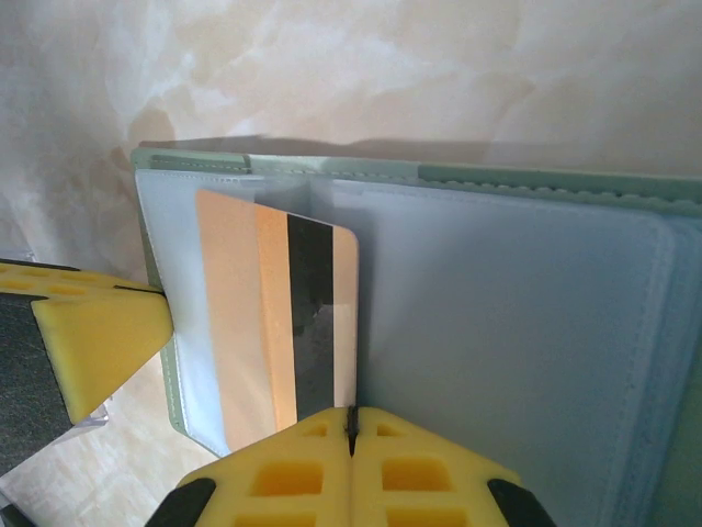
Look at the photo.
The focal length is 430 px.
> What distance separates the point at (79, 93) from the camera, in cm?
14.9 cm
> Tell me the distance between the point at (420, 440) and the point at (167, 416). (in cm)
13.6 cm
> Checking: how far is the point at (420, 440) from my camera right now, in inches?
2.9 in
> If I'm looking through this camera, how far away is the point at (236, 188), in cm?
10.0 cm
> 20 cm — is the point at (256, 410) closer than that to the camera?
yes
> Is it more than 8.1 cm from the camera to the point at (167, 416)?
yes
